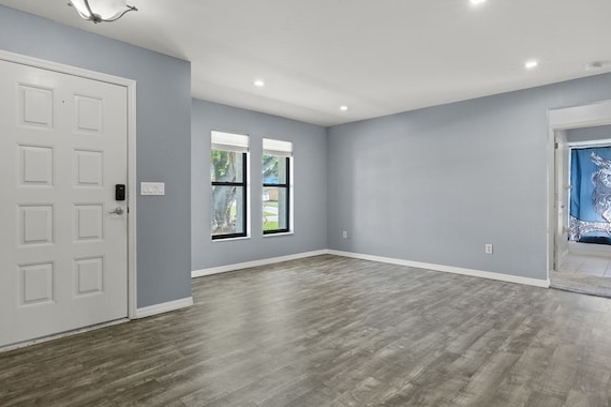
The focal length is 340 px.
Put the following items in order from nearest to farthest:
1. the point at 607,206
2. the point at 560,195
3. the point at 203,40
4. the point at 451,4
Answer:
the point at 451,4
the point at 203,40
the point at 560,195
the point at 607,206

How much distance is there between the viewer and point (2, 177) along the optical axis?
2.61m

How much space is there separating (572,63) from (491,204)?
1.95 m

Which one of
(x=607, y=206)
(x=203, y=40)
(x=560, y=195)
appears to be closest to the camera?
(x=203, y=40)

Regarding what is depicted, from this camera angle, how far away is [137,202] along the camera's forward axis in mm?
3267

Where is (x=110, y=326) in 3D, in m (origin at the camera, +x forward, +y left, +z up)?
(3.07, 1.71, -1.08)

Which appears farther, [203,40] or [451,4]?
[203,40]

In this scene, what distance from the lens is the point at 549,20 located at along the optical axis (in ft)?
8.89

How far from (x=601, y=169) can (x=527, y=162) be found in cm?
373

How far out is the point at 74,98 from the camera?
9.59 ft

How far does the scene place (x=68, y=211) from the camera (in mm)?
2897

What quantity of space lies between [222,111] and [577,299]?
5.22 meters

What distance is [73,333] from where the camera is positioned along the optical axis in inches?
114

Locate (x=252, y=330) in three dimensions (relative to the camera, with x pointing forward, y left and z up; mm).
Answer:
(2978, 453, -1087)

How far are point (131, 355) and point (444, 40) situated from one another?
11.9ft

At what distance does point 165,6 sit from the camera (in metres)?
2.59

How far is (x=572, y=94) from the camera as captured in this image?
13.4 feet

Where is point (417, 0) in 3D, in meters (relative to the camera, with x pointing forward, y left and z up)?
(2.45, -0.81, 1.47)

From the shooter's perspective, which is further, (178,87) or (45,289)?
(178,87)

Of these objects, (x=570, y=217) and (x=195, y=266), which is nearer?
(x=195, y=266)

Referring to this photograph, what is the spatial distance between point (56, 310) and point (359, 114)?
491cm

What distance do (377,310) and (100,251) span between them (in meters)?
2.65

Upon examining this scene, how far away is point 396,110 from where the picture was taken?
5.71 m
